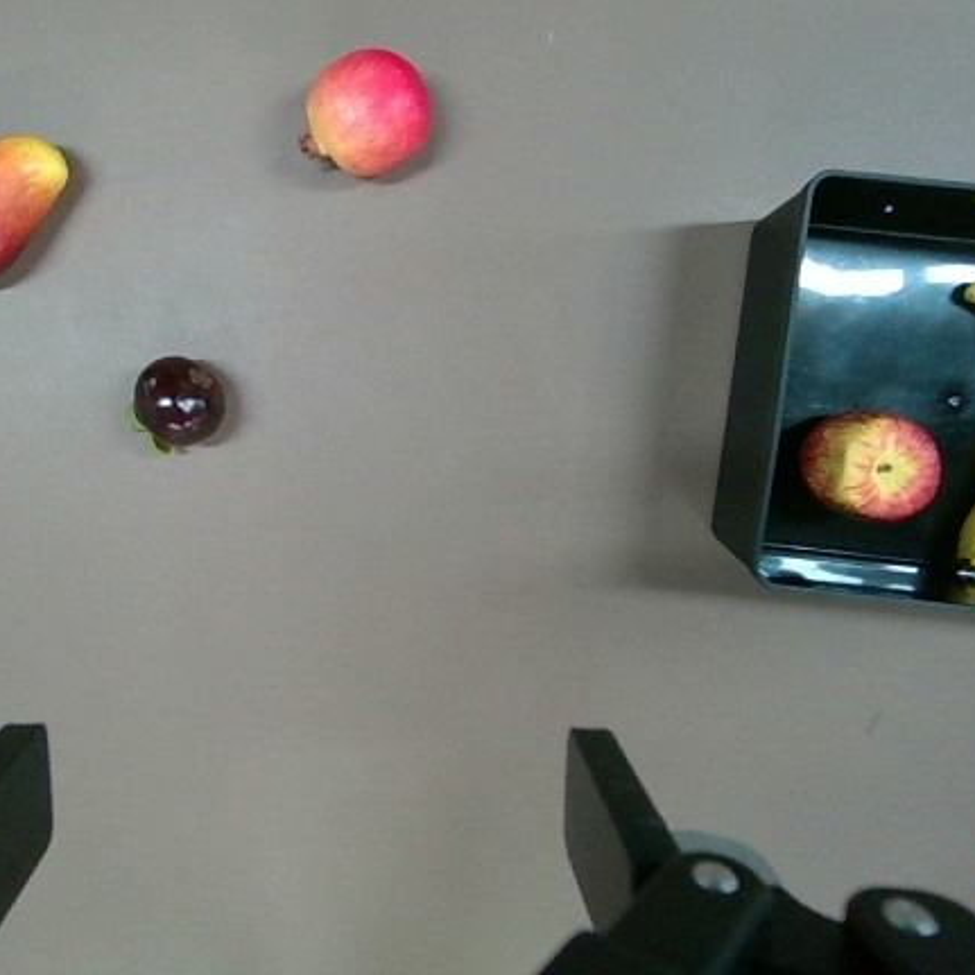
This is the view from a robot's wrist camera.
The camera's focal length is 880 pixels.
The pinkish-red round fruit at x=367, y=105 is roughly 7.9 cm across.
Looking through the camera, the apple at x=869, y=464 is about 53.2 cm away.
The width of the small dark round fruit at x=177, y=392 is 6.1 cm.
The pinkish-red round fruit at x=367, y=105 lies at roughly 53.0 cm from the camera.
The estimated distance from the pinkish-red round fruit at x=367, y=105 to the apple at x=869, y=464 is 37.6 cm.
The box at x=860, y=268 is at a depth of 58.8 cm.
